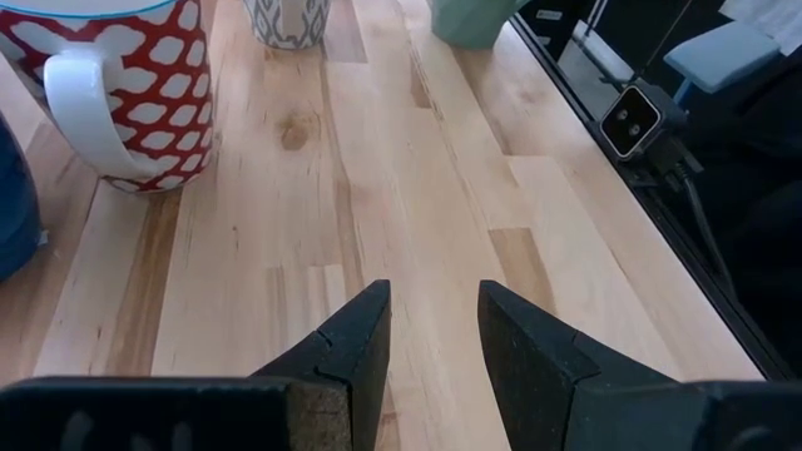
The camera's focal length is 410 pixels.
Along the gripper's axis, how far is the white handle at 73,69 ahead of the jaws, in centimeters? The white handle at 73,69: 5.9 centimeters.
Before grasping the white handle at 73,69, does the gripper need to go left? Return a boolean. true
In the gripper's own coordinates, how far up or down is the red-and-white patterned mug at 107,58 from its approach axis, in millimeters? Shift 65 millimeters up.
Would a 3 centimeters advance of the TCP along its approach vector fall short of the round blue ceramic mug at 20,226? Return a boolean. true
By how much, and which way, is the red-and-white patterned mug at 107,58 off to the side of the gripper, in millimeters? 127 millimeters left.
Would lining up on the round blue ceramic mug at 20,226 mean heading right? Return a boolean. false
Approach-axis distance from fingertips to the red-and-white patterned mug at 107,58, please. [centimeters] Roughly 7.4 centimeters.
